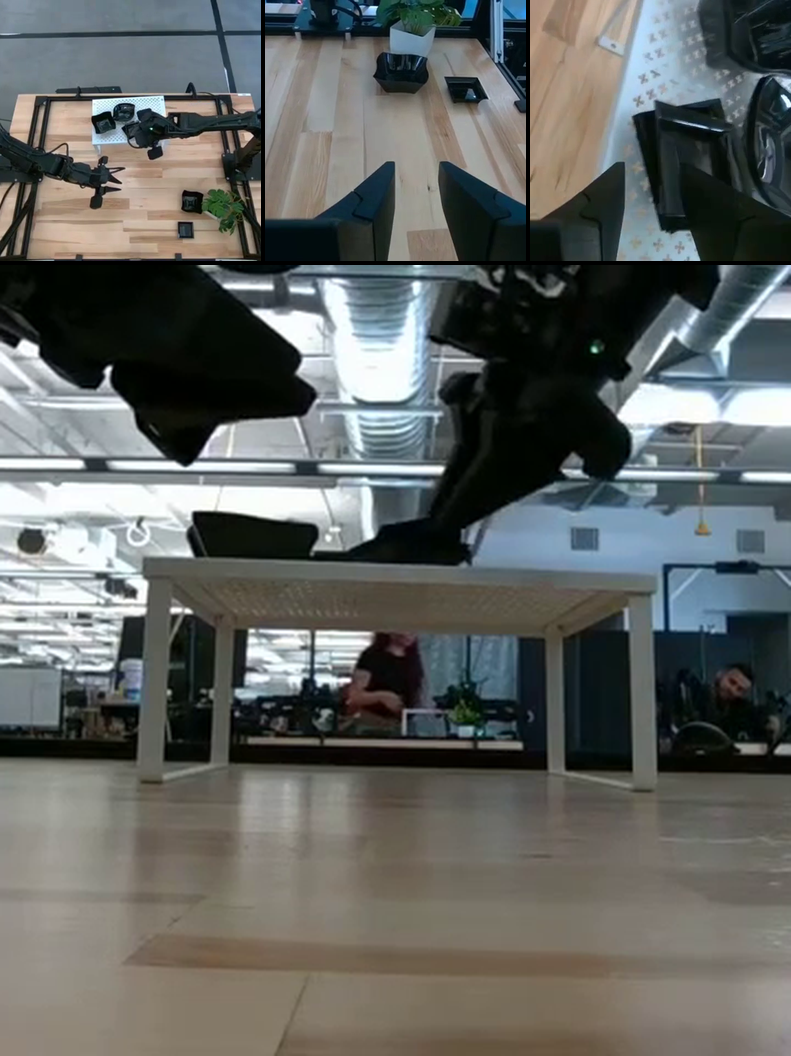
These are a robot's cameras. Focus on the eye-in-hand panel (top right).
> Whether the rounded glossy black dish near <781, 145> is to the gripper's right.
yes
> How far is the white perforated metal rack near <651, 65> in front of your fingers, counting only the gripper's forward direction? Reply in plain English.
Counting only the direction the gripper points, the white perforated metal rack near <651, 65> is ahead of the jaw tips by 6.6 centimeters.
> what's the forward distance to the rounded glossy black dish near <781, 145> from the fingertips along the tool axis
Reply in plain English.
Only counting the approach direction, the rounded glossy black dish near <781, 145> is forward of the fingertip plane by 6.0 centimeters.
